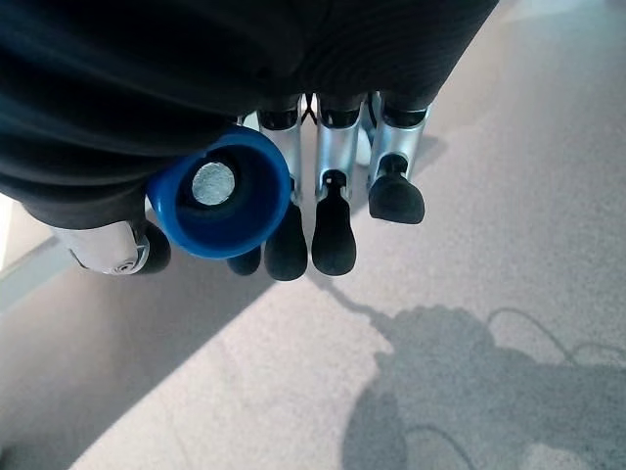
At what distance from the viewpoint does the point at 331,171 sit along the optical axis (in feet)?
0.455

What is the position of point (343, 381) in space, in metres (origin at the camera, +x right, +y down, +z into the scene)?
(0.039, 0.114, 0.268)

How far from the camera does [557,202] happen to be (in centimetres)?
31.2

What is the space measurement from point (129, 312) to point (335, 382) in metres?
0.279

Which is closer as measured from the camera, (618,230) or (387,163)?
(387,163)

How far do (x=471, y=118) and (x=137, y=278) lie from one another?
0.515 m

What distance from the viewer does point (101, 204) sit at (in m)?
0.069

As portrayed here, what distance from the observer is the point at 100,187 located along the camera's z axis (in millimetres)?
63

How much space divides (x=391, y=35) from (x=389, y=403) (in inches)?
10.00

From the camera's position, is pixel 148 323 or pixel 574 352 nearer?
pixel 574 352

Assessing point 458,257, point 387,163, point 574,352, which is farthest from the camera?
point 458,257

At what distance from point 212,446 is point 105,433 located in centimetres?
12.1

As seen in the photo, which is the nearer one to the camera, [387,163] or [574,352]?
[387,163]

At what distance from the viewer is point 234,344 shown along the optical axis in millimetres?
321

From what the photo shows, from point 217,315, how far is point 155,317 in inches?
3.41

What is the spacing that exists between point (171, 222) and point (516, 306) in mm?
288

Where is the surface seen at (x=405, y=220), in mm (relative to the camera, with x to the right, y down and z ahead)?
(41, -11, 119)

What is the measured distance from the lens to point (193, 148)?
6.4 cm

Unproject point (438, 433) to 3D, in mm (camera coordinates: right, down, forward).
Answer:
(105, 137, 232)

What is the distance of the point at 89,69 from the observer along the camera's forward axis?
4.9 centimetres

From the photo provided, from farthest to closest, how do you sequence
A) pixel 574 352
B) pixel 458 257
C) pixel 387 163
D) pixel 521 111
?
pixel 521 111 → pixel 458 257 → pixel 574 352 → pixel 387 163

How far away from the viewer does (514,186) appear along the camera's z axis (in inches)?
13.38

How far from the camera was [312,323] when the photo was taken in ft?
1.016
